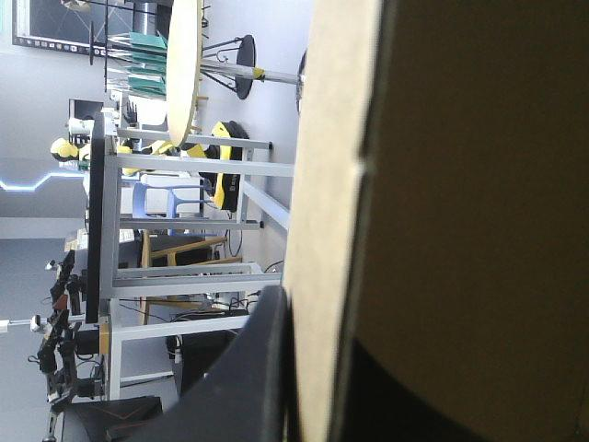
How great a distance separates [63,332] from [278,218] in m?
1.240

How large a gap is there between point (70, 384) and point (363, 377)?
103.49 inches

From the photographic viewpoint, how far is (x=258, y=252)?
10.789 feet

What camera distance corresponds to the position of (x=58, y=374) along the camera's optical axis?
2292 mm

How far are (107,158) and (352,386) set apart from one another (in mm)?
1852

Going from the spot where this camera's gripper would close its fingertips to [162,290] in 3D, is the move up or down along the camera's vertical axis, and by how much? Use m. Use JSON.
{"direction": "down", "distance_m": 0.376}

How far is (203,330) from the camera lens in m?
2.140

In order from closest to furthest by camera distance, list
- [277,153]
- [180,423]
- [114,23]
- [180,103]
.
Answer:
[180,423], [180,103], [277,153], [114,23]

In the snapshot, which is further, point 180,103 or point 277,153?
point 277,153

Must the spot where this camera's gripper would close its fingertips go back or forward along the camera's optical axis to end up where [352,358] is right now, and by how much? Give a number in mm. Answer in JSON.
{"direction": "back", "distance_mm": 40}

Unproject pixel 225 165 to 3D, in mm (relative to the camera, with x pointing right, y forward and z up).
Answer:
(-287, 1984, 145)

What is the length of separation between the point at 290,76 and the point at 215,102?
2.033m

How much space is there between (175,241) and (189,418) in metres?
3.942

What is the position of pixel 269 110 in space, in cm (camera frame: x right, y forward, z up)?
(-14.8, 310.4, 60.3)

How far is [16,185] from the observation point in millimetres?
4801

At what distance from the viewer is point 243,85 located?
3622mm

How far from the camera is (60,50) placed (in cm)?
468.2

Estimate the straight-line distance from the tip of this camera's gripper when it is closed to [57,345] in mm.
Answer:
2565

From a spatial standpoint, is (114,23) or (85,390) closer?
(85,390)

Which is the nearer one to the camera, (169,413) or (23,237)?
(169,413)

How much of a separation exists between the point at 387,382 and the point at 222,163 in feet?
6.361

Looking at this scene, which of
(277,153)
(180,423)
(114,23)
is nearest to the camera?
(180,423)

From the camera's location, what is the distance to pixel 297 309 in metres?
0.098

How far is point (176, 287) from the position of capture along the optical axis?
2.041 meters

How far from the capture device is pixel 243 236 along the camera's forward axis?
11.907ft

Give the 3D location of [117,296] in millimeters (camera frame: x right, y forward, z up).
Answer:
(-737, 1947, -420)

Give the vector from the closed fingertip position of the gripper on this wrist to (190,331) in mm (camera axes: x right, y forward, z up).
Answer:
(-466, 2004, -590)
